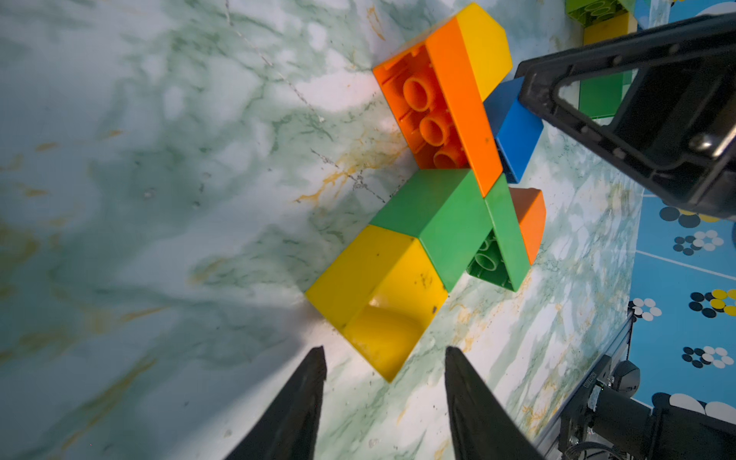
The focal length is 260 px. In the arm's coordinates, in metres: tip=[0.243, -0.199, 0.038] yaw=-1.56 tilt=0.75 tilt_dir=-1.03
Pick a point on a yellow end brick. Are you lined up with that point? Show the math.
Yellow end brick: at (378, 286)
Where the gripper would land, going straight down: (379, 361)
Error right in the picture: about -0.003 m
Error up in the picture: about 0.029 m
Picture right, in the arm's axes = (cos(yaw), sin(yaw)) = (cos(-1.56), sin(-1.56)) = (0.011, -1.000)
Picture up, in the arm's axes = (-sin(yaw), cos(yaw)) = (1.000, 0.011)
Move = error right * picture right + error up * picture up = -0.003 * (0.011, -1.000) + 0.029 * (1.000, 0.011) = (0.029, 0.003) m
New position = tip + move = (0.243, -0.199) + (0.029, 0.003) = (0.272, -0.196) m
Distance to move = sqrt(0.029^2 + 0.003^2) = 0.029 m
Lined up (within 0.02 m)? 0.029 >= 0.02, so no
